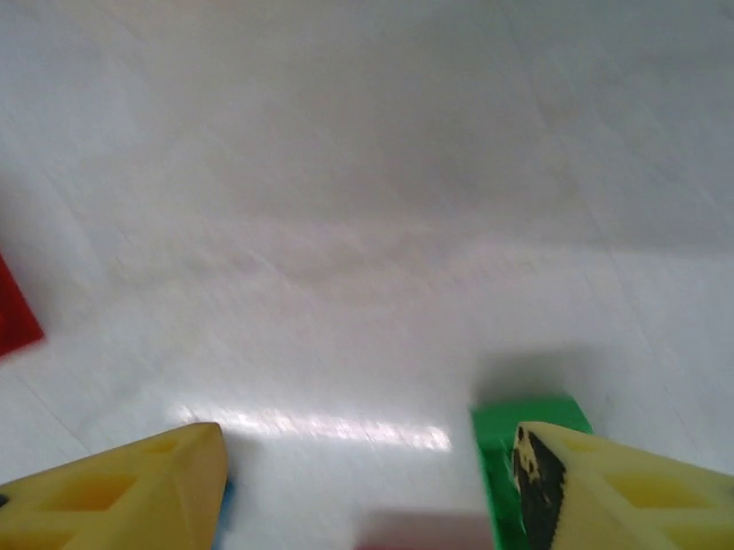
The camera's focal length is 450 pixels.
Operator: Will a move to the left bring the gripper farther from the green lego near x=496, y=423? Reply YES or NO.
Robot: YES
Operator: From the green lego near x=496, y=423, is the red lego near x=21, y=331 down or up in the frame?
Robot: Up
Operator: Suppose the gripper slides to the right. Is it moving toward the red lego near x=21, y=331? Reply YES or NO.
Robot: NO
